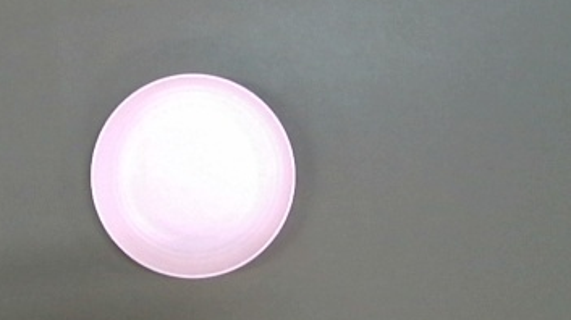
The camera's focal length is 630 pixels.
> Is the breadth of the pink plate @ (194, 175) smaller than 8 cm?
No
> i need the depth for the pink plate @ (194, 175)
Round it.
About 62 cm
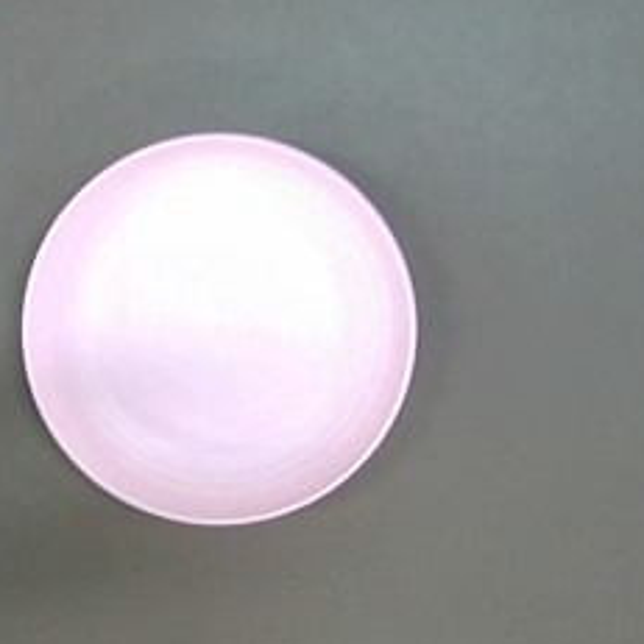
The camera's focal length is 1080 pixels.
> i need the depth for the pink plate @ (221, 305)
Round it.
About 56 cm
